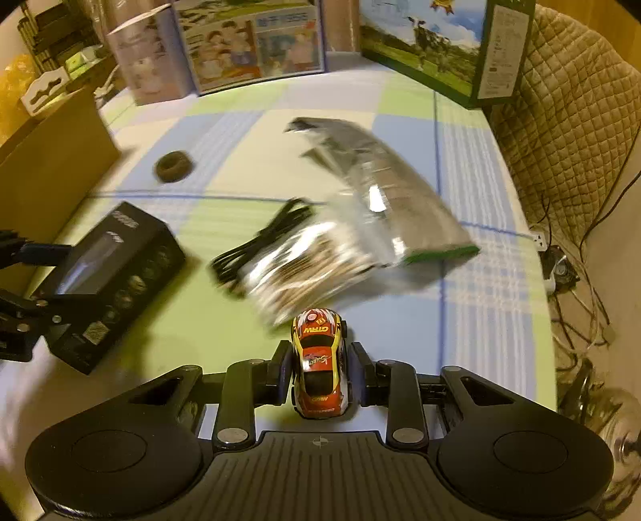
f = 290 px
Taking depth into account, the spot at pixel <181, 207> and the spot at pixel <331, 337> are 21 cm apart.
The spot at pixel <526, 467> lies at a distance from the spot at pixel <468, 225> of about 22 cm.
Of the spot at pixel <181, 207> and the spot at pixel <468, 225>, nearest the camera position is the spot at pixel <468, 225>.
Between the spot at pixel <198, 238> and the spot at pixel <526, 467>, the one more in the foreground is the spot at pixel <526, 467>.
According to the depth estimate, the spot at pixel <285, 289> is 18 cm from the camera.
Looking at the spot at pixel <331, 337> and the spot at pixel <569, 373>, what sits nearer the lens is the spot at pixel <331, 337>.
